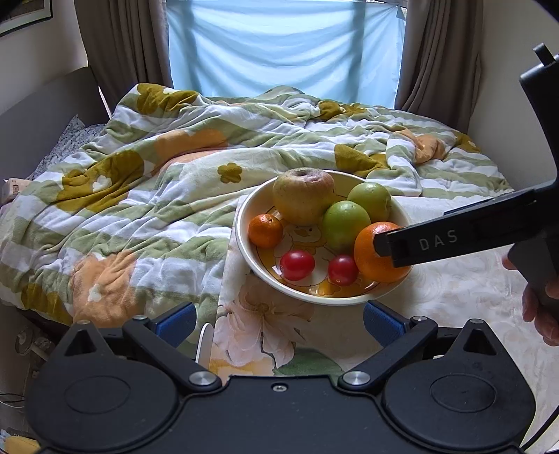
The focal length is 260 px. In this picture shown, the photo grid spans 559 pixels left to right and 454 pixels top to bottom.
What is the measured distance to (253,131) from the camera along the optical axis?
79.8cm

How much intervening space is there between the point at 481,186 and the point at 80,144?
154.0 cm

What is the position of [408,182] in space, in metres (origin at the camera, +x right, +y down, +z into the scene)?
(0.315, -0.149, 0.568)

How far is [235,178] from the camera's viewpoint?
0.65 metres

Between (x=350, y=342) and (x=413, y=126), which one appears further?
(x=413, y=126)

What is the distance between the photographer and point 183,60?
1.11 metres

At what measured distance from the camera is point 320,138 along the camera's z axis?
0.73 metres

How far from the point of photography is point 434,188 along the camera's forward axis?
686mm

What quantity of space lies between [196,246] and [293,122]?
65.0 centimetres

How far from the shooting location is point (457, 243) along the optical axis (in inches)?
4.14

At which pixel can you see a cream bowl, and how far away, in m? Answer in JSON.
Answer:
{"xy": [245, 224], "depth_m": 0.273}

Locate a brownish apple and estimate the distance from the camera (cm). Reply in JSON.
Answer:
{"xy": [302, 199], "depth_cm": 26.2}

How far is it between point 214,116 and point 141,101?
1.137ft

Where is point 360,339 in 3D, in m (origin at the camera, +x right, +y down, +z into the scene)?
(0.073, 0.087, 0.218)

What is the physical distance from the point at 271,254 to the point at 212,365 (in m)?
0.13

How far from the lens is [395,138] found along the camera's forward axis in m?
0.77

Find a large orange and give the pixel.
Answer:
(370,258)

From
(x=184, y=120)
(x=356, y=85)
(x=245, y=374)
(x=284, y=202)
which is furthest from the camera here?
(x=356, y=85)

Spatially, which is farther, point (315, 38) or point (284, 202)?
point (315, 38)

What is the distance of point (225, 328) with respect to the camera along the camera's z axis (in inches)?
8.72
